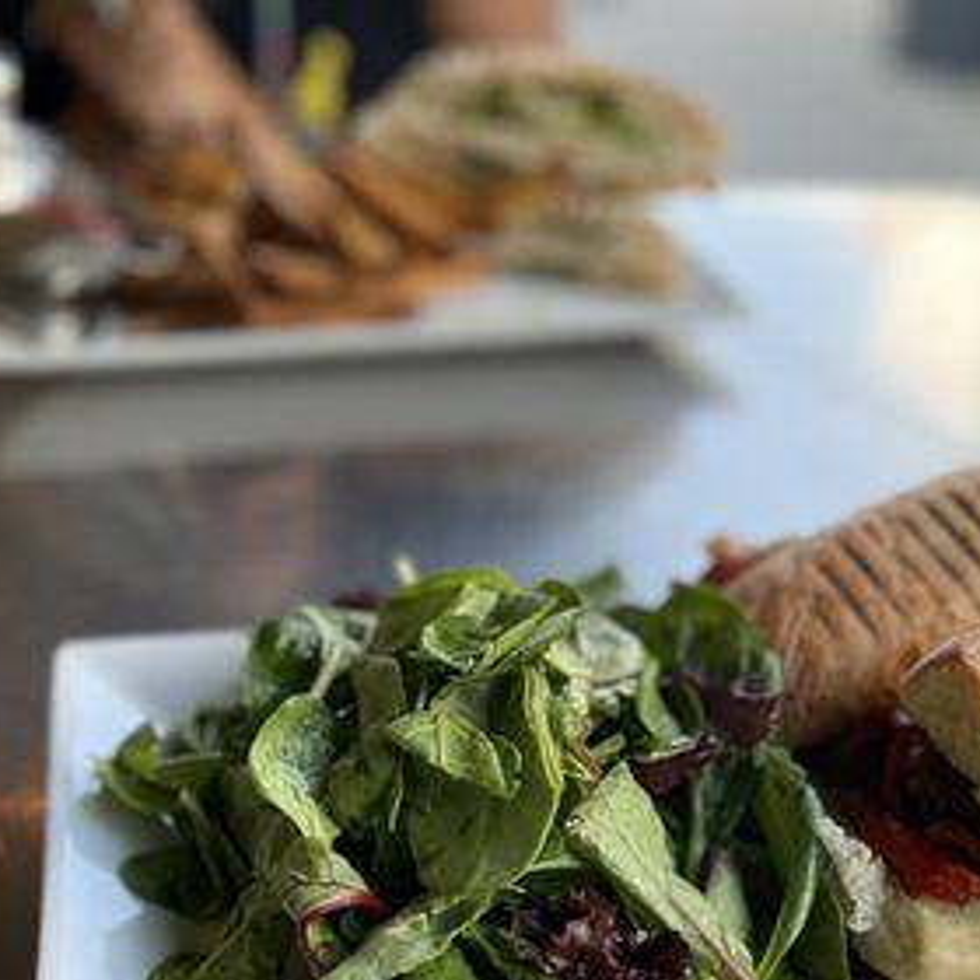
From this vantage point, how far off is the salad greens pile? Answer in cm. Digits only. 51.2
